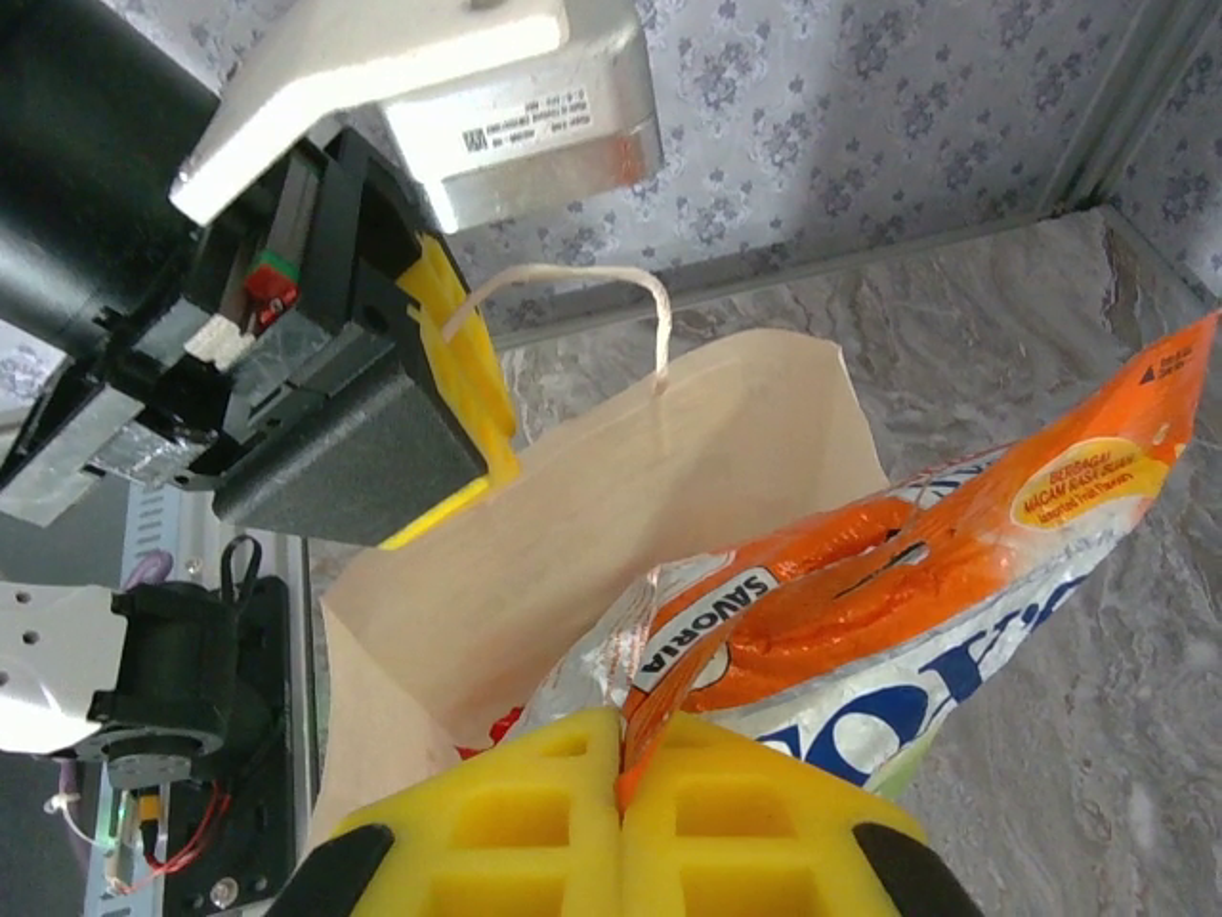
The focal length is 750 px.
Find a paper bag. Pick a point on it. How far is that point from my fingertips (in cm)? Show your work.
Where the fingertips would meet: at (622, 741), depth ≈ 9.3 cm
Paper bag: at (447, 625), depth ≈ 29.6 cm
Forward = object depth − fingertip depth = 29.6 − 9.3 = 20.3 cm
Right of the fingertips ≈ -6.7 cm
Down from the fingertips ≈ 3.1 cm
Distance = √(forward² + right² + down²) = √(20.3² + (-6.7)² + 3.1²) = 21.6 cm
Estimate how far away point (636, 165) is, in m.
0.122
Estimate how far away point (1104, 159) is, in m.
0.653
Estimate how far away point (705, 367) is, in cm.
27.3
